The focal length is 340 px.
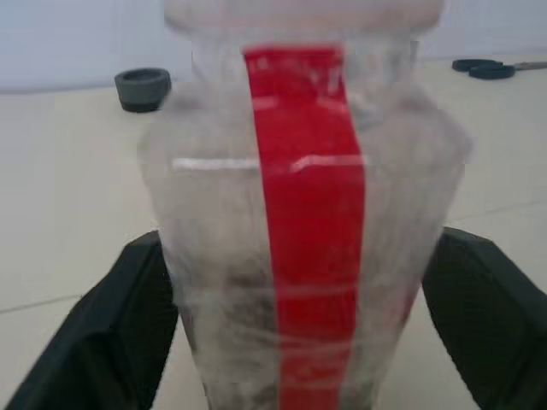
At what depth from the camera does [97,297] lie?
0.204ft

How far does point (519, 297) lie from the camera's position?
6.1 centimetres

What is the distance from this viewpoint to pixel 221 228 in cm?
6.6

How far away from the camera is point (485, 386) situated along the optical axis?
0.067m

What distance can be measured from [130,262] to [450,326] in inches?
2.88

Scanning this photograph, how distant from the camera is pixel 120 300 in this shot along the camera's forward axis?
0.202ft

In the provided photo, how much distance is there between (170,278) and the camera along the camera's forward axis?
2.98 inches

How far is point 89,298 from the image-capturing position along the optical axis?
0.206 ft

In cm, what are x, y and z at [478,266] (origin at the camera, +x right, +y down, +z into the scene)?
(4.3, 1.2, 7.0)

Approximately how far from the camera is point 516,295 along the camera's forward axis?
0.062 meters

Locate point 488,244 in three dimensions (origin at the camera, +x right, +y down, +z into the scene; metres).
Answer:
(0.048, 0.008, 0.074)

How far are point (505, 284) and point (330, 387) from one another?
43mm

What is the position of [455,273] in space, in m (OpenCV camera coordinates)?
(0.041, 0.015, 0.076)

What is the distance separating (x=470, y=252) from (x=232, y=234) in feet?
0.168

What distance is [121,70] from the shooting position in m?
0.461

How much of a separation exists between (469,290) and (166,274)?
66mm
